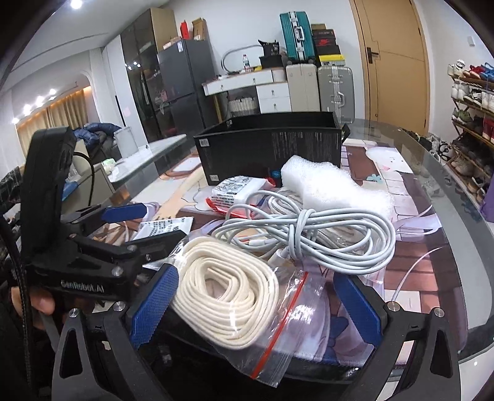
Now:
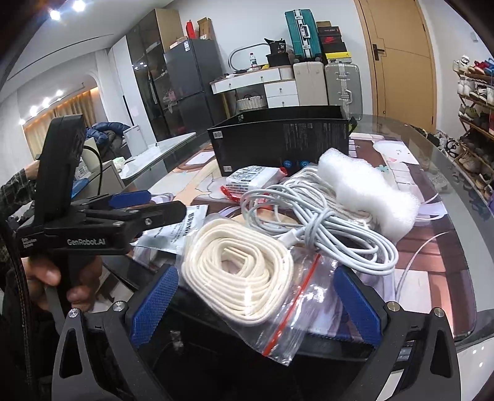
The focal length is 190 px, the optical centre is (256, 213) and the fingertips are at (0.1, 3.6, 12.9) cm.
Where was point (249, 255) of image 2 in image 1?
[233, 276]
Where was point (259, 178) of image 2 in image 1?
[246, 190]
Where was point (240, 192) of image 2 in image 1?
[226, 205]
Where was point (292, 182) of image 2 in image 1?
[278, 196]
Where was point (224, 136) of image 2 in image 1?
[210, 144]
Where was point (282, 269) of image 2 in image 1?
[267, 291]
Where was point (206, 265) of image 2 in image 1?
[189, 288]
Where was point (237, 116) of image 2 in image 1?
[226, 121]
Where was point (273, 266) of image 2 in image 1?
[257, 287]
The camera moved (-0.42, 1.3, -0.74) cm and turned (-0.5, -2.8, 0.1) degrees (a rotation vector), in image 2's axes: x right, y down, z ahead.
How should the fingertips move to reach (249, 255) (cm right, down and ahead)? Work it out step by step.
Same point in image 1: (233, 276)
Lens distortion: too large to triangulate
Depth ≈ 12.9 cm
Right of the camera = (x - centre x) · depth / focal length = (249 - 256) · 12.9 / 190 = -0.5 cm
Down from the camera = (y - centre y) · depth / focal length = (255 - 213) · 12.9 / 190 = 2.9 cm
From the fingertips = (right, down, depth) - fingertips = (-0.5, 2.9, 12.9) - (0.1, 3.6, 12.9) = (-0.6, -0.7, 0.0) cm
Between the fingers? yes
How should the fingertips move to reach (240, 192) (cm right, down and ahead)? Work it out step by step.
Same point in image 1: (226, 205)
Lens distortion: too large to triangulate
Depth ≈ 20.0 cm
Right of the camera = (x - centre x) · depth / focal length = (240 - 256) · 20.0 / 190 = -1.7 cm
Down from the camera = (y - centre y) · depth / focal length = (192 - 213) · 20.0 / 190 = -2.2 cm
From the fingertips = (right, down, depth) - fingertips = (-1.7, -2.2, 20.0) - (0.1, 3.6, 12.9) = (-1.8, -5.8, 7.1) cm
Between the fingers? no
